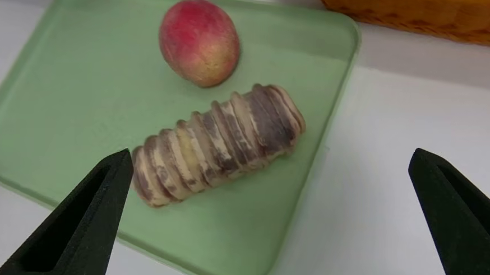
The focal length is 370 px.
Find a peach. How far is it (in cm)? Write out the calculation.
Position in the image: (199, 41)
Opposite edges: (162, 21), (237, 61)
Size in the image = √((237 − 162)² + (61 − 21)²) = 85 px
Actual size ≈ 7.3 cm
Distance = focal length × actual size / size in the image = 370 × 7.3 / 85 = 31.8 cm
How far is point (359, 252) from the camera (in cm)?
27.5
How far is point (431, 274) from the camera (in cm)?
25.8
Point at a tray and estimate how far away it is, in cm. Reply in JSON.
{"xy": [92, 92], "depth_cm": 39.7}
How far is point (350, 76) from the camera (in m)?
0.326
